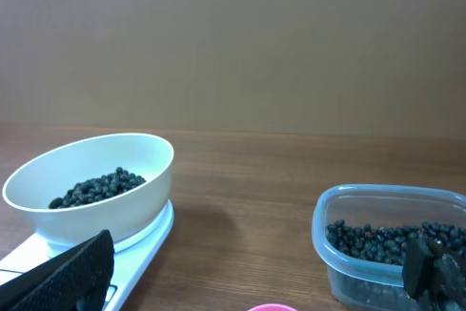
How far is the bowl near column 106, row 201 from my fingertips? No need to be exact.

22 centimeters

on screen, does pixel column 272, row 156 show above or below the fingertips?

above

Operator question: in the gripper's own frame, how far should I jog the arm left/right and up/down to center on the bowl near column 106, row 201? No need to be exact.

14 centimeters left, 9 centimeters down

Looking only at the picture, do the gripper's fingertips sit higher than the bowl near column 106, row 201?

no

